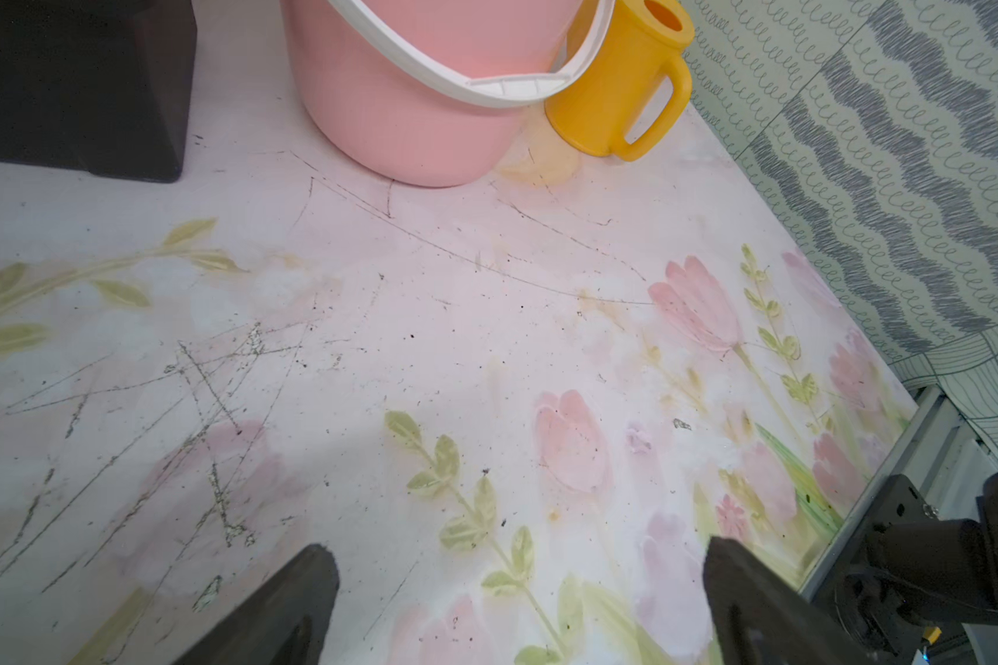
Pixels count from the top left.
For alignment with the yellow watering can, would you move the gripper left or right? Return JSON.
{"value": "right"}
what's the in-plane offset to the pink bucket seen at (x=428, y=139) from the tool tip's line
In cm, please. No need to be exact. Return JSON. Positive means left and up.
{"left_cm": 6, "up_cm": 8}
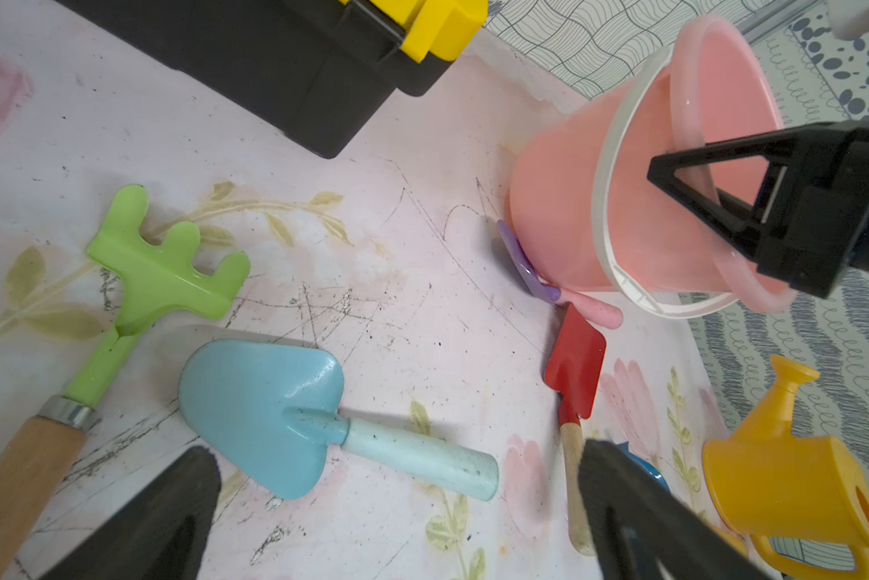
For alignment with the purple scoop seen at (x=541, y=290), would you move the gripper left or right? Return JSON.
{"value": "right"}
